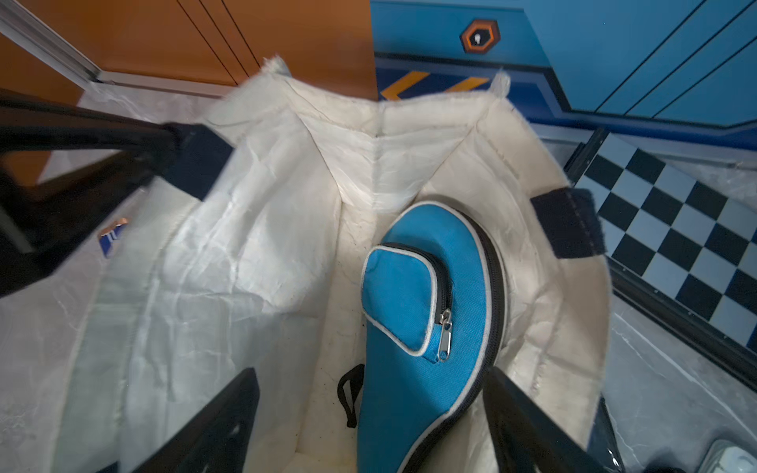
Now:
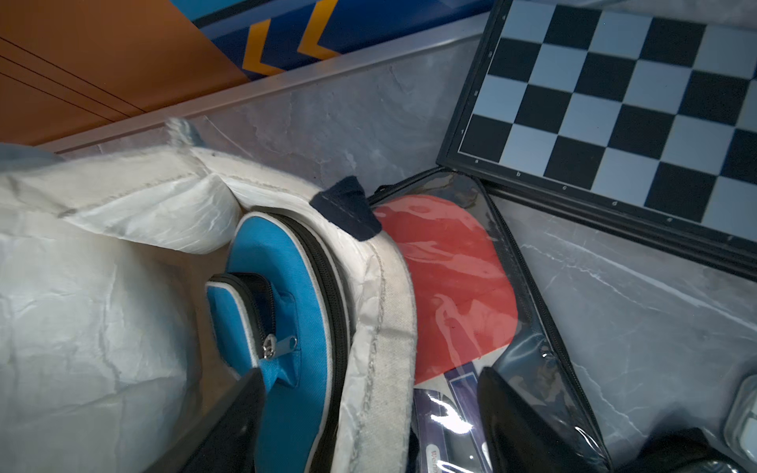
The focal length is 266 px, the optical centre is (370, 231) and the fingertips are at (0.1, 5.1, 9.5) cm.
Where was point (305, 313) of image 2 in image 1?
[464, 302]
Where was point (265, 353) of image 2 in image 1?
[441, 321]
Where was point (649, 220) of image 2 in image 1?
[677, 309]
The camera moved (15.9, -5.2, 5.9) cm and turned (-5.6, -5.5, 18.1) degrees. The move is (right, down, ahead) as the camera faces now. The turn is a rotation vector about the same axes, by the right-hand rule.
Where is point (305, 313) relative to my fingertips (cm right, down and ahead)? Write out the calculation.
Same point in image 1: (464, 302)
Lens distortion: small
With the camera's turn undone = (464, 302) rotated by (5.6, 5.5, -18.1) degrees = (506, 240)
Parallax in x = 506 − 305 = 201 px
Pixels from centre = 506 − 370 = 136 px
Depth = (focal length × move right − pixels from centre × move ahead) ÷ parallax = (266 × 15.9 − 136 × 5.9) ÷ 201 = (4229.4 − 802.4) ÷ 201 = 3427 ÷ 201 = 17.0 cm
Right of the camera ≈ -4.2 cm
Down from the camera ≈ 4.9 cm
From the fingertips = (right, down, depth) − fingertips = (-4.2, 4.9, 17.0) − (0.1, 5.1, 9.5) = (-4.3, -0.2, 7.5) cm
Between the fingers? no
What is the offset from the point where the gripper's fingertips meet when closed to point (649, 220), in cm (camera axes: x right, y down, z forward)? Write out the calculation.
Same point in image 1: (677, 309)
Lens distortion: small
With the camera's turn undone = (677, 309) rotated by (5.6, 5.5, -18.1) degrees = (748, 175)
Parallax in x = 748 − 649 = 99 px
Pixels from centre = 748 − 370 = 378 px
Depth = (focal length × move right − pixels from centre × move ahead) ÷ parallax = (266 × 15.9 − 378 × 5.9) ÷ 99 = (4229.4 − 2230.2) ÷ 99 = 1999.2 ÷ 99 = 20.2 cm
Right of the camera ≈ 21.3 cm
Down from the camera ≈ -0.7 cm
From the fingertips = (right, down, depth) − fingertips = (21.3, -0.7, 20.2) − (0.1, 5.1, 9.5) = (21.2, -5.8, 10.7) cm
Between the fingers? no
